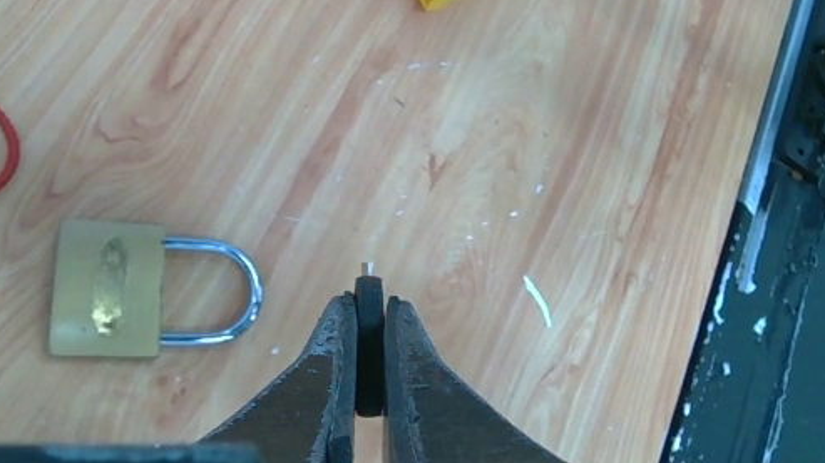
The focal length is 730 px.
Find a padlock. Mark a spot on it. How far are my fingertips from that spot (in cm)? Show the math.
Where the fingertips would meet: pixel (372, 314), depth ≈ 14.9 cm
Padlock: pixel (107, 251), depth ≈ 35.1 cm
Ahead = object depth − fingertip depth = 35.1 − 14.9 = 20.2 cm
Right of the fingertips ≈ -13.0 cm
Down from the fingertips ≈ -0.7 cm
Distance = √(ahead² + right² + down²) = √(20.2² + (-13.0)² + (-0.7)²) = 24.0 cm
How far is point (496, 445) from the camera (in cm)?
7.7
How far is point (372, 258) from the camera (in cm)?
41.1
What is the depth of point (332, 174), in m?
0.416
